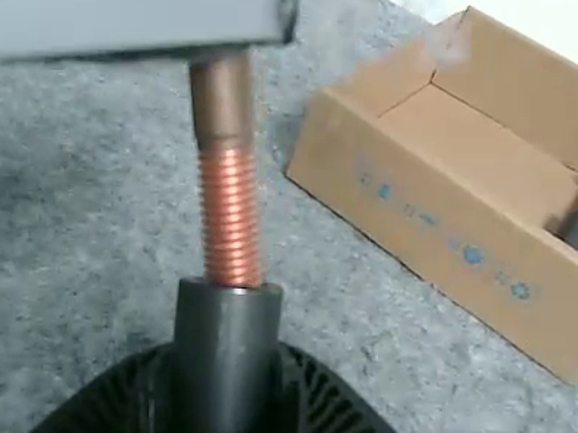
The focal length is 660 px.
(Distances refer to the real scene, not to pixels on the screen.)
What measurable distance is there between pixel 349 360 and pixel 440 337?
0.043m

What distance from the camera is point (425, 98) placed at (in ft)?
1.281

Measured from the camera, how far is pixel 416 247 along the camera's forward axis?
0.912 ft

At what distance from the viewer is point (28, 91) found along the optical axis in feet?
0.985

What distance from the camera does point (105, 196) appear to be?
0.267 metres

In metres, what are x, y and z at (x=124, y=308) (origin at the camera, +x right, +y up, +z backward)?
(-0.058, -0.033, -0.230)

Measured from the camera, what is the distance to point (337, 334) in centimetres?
24.9

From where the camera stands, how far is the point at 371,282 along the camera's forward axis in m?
0.274

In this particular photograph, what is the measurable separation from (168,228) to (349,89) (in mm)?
105

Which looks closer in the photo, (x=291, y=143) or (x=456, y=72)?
(x=291, y=143)

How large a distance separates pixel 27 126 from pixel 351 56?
20.6 centimetres

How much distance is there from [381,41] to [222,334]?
0.356 m

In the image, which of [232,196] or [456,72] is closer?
[232,196]

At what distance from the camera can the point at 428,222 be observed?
269 mm

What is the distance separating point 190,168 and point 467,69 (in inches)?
7.29

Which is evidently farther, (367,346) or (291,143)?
(291,143)

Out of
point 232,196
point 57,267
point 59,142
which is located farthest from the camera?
point 59,142

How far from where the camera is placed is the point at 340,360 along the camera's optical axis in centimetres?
24.1

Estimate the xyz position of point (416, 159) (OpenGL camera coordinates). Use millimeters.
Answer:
(49, 22, -259)

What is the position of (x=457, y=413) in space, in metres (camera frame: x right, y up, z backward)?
(0.061, -0.071, -0.239)

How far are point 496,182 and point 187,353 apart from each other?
271 millimetres

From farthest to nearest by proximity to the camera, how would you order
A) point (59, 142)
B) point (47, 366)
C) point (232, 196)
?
point (59, 142), point (47, 366), point (232, 196)

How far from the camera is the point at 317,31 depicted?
420 mm
